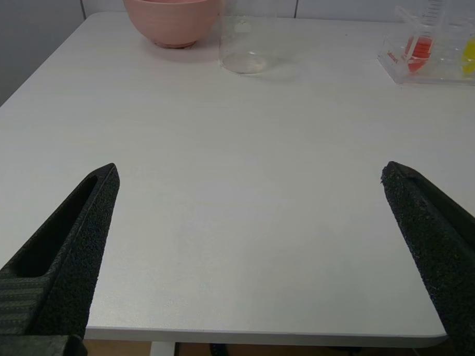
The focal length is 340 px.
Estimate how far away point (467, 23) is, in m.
0.474
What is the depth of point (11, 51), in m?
0.690
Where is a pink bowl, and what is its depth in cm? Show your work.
Position in the image: (175, 22)
Edges: (133, 24), (212, 24)
Span in the image = 212 - 133 = 79 px
Physical span ≈ 11.4 cm
Distance from the camera = focal length · physical span / span in the image = 340 · 11.4 / 79 = 49.1 cm
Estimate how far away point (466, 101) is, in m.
0.414
